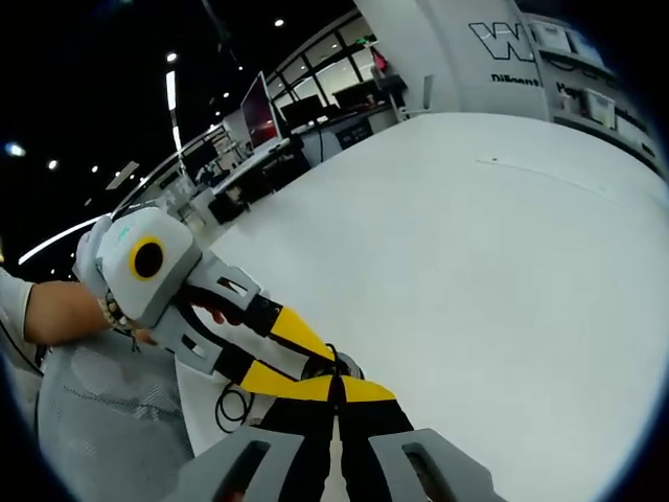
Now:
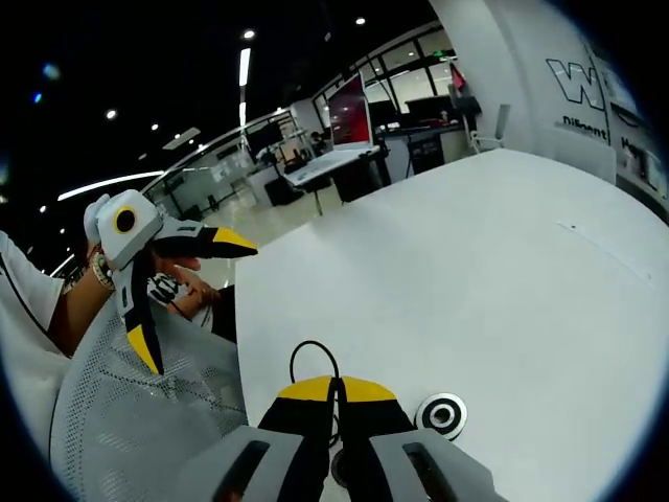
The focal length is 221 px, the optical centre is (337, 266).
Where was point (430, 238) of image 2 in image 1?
[336, 207]
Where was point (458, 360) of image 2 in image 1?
[359, 313]
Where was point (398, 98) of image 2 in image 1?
[326, 92]
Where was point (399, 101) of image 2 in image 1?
[327, 95]
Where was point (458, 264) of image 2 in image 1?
[361, 221]
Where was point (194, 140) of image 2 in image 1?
[135, 175]
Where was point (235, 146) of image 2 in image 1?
[176, 173]
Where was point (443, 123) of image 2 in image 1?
[370, 106]
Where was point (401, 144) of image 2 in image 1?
[330, 135]
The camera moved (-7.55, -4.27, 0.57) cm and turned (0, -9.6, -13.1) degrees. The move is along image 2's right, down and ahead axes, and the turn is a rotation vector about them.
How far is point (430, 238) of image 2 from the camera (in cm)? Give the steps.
Same point in image 1: (336, 207)
Lens distortion: too large to triangulate
Depth ≈ 34.5 cm
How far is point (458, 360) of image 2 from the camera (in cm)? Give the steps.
Same point in image 1: (359, 313)
Lens distortion: too large to triangulate
Depth ≈ 17.5 cm
